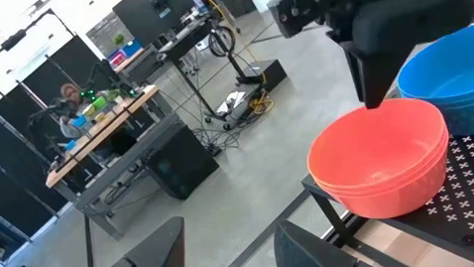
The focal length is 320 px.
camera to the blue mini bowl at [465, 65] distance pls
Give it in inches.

13 in

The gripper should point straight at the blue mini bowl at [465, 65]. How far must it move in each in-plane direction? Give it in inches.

11 in to the right / 2 in up

